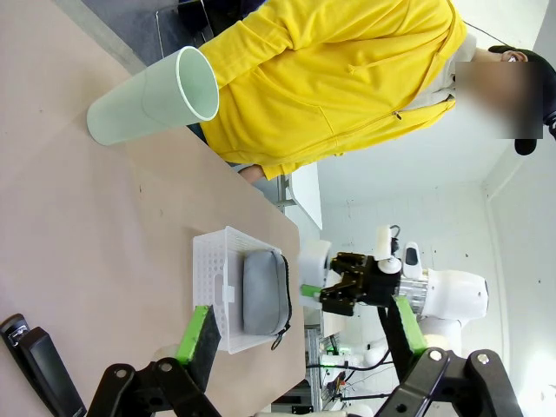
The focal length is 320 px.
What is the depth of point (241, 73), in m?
0.611
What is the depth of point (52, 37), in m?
0.272
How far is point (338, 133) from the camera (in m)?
0.684
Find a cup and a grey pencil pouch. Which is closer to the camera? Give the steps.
Cup: at (175, 93), depth ≈ 28.6 cm
Grey pencil pouch: at (267, 303), depth ≈ 63.9 cm
Compare the depths: 28.6 < 63.9
Closer to the camera: cup
